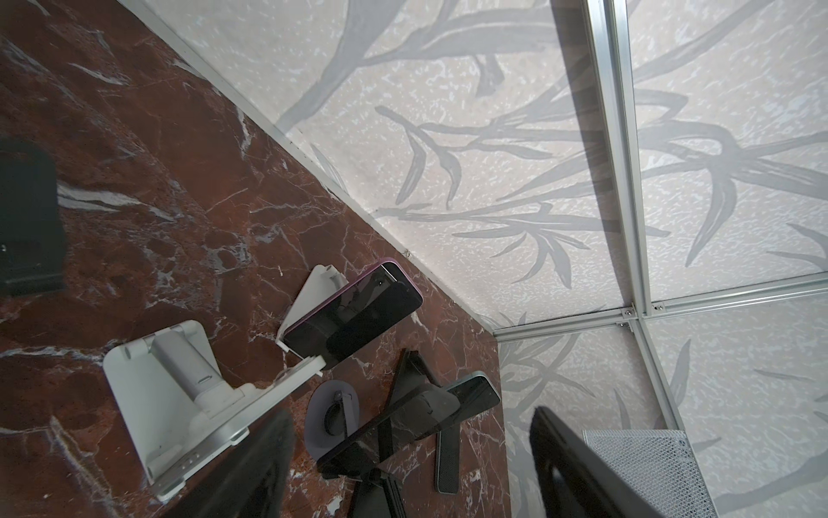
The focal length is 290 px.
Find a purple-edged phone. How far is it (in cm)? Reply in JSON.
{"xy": [360, 311], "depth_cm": 30.8}
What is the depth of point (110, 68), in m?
0.26
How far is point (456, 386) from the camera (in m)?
0.39
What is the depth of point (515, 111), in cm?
39.0
